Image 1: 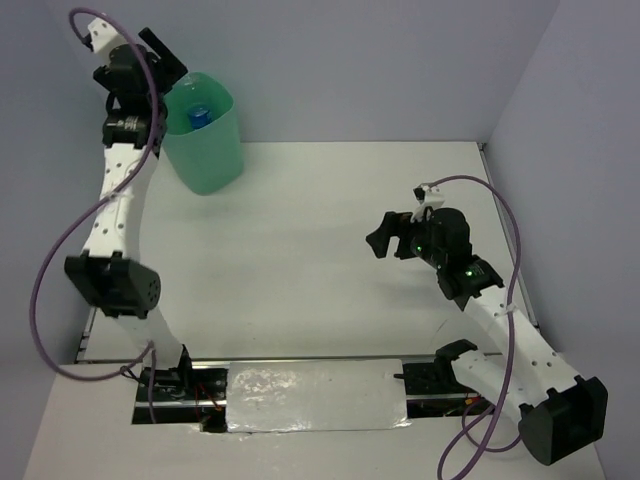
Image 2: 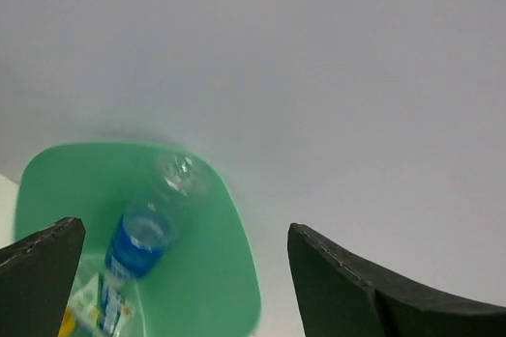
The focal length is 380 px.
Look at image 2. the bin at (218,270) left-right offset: right 0.026 m
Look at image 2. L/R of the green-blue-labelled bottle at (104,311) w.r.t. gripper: left
